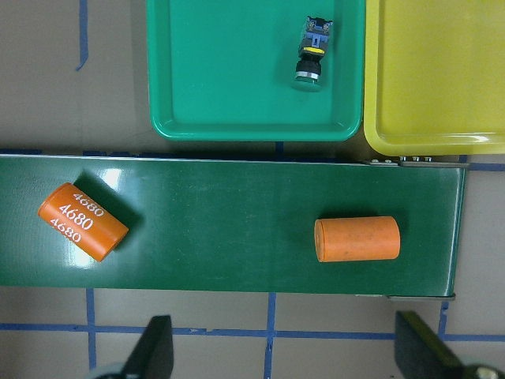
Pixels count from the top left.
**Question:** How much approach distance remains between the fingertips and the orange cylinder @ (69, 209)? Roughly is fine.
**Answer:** Roughly 23 cm

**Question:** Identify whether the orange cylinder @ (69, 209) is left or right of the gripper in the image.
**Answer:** Left

